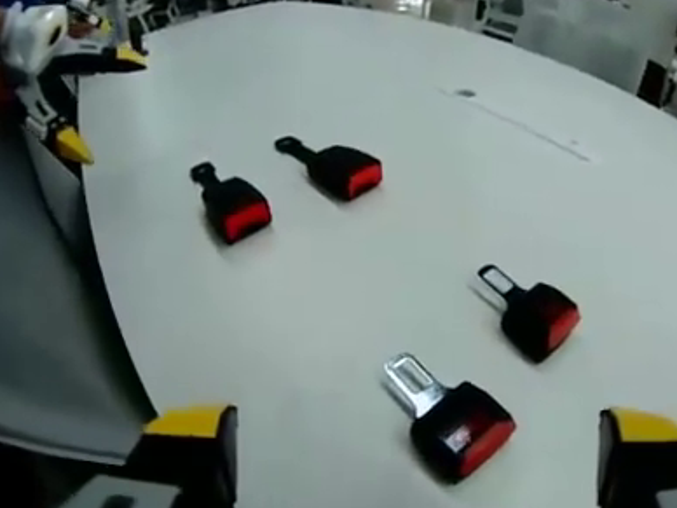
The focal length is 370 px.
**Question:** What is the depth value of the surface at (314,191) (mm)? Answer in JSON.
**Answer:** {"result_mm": 375}

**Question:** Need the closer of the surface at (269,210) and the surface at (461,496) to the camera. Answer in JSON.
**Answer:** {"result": "surface at (461,496)"}

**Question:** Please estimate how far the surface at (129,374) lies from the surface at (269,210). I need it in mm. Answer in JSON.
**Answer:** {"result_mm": 186}

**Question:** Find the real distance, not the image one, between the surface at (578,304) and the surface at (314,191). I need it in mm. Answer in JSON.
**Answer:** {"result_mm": 273}

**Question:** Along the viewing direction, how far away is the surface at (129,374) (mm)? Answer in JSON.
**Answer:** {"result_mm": 245}

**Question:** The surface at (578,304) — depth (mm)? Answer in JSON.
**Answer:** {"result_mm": 259}

